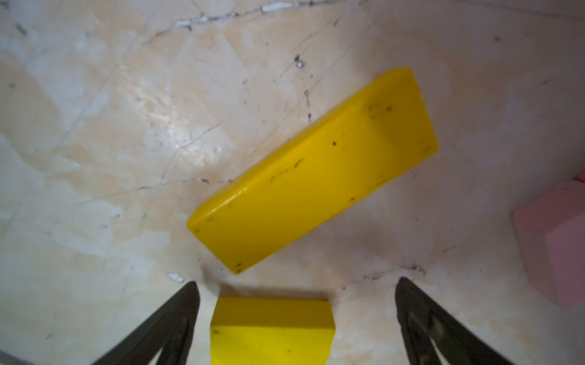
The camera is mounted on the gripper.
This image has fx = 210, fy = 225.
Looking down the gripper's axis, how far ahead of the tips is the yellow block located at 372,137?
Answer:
The yellow block located at 372,137: 6 millimeters.
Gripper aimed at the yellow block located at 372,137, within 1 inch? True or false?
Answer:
False.
